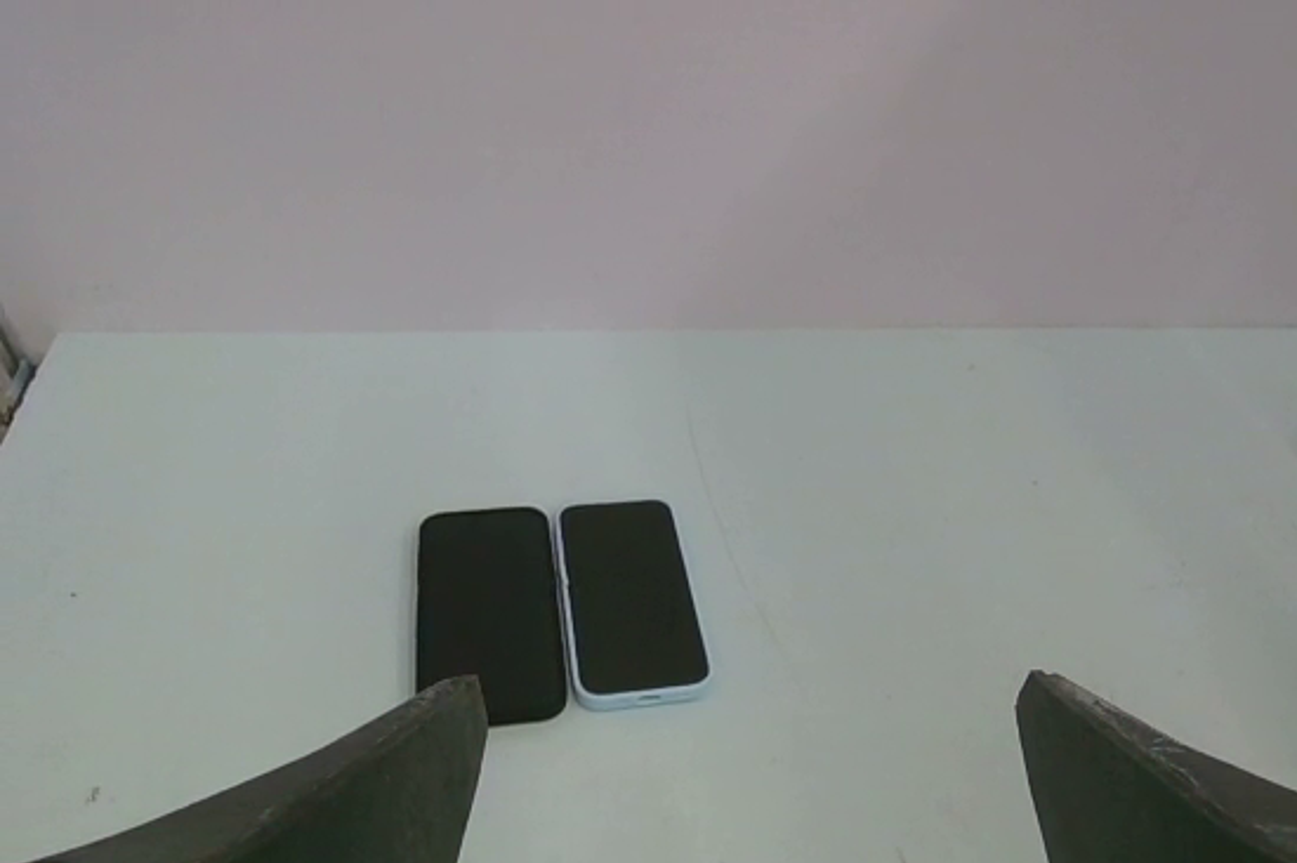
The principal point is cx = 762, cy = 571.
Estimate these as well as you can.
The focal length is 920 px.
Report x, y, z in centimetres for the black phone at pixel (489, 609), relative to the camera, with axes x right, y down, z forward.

(-15.2, 2.1, 51.0)

